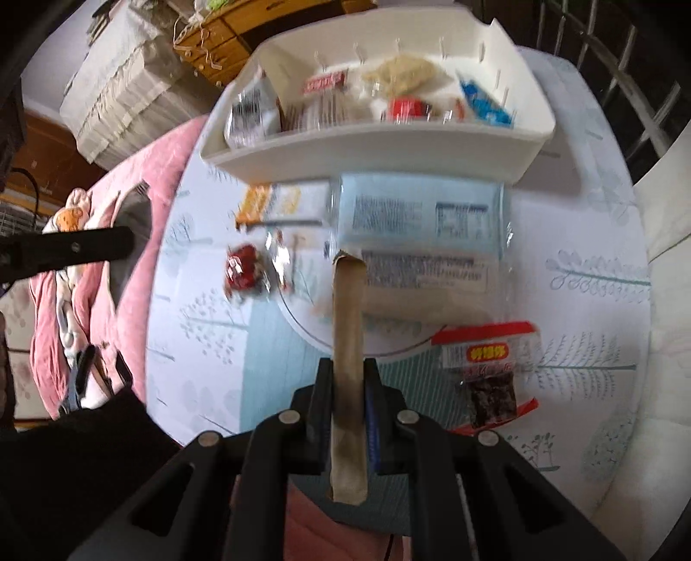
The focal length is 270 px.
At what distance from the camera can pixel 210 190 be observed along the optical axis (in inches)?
13.20

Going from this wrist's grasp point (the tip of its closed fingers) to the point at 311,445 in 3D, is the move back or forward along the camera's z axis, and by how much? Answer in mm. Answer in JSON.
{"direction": "back", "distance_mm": 63}

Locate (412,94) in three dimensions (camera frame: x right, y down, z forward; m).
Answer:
(0.081, -0.245, 0.245)

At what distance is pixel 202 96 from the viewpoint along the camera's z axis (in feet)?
3.386

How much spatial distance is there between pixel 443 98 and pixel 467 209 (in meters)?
0.162

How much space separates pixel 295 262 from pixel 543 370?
257 millimetres

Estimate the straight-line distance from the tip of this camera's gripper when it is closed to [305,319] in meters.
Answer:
0.128

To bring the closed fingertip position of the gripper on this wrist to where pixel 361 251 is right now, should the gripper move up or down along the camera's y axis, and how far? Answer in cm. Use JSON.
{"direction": "up", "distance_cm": 7.3}

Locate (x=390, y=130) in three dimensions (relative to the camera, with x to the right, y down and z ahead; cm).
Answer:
(3.1, -11.6, 15.8)

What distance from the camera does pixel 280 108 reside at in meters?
0.223

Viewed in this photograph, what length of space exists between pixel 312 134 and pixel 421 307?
15.5 cm

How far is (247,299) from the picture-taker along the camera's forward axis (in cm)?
28.0

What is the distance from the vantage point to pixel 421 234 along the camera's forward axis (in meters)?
0.203

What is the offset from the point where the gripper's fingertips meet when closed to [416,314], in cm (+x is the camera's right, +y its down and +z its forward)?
(5.2, -2.2, 6.5)

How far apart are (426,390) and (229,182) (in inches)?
13.99

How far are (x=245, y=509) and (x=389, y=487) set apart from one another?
223 mm

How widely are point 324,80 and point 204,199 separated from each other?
24.3cm

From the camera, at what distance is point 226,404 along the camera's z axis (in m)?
0.272

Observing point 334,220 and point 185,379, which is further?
point 185,379

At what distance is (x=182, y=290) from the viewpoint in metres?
0.322

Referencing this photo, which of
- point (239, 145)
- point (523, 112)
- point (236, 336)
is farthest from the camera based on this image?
point (236, 336)

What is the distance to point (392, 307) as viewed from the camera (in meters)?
0.202

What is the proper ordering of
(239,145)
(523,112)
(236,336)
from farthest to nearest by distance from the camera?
(236,336), (239,145), (523,112)

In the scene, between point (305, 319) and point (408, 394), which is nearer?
point (408, 394)

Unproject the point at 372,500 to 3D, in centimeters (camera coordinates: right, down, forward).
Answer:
(2.6, 20.4, 20.4)

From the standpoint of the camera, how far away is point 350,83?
25.6cm
